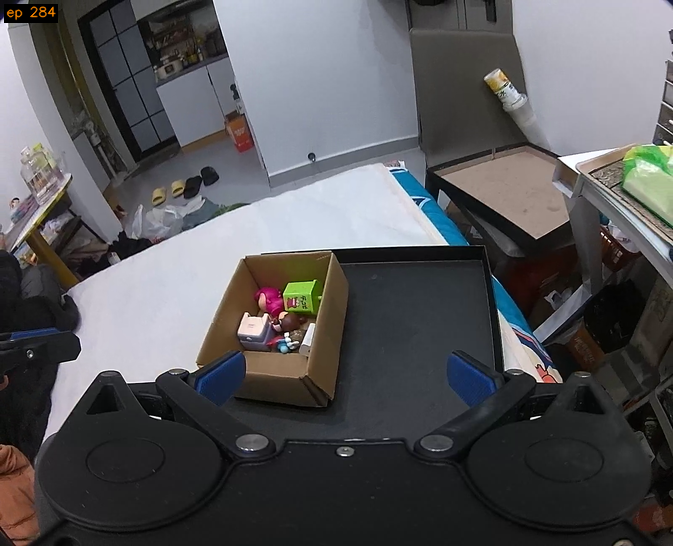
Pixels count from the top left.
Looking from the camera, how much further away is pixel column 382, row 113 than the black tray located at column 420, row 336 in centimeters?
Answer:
115.7 centimetres
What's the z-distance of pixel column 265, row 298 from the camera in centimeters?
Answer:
50.2 centimetres
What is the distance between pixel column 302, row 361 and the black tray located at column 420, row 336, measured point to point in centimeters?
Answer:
17.5 centimetres
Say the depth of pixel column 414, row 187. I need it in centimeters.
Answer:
69.6 centimetres
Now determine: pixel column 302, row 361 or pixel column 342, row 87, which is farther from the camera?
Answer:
pixel column 342, row 87
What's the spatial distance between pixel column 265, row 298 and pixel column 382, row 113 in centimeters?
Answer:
150.7 centimetres
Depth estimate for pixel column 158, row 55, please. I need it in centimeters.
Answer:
207.7 centimetres
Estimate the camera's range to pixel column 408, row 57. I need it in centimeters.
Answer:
136.6 centimetres
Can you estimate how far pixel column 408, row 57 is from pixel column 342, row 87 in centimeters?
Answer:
41.2 centimetres
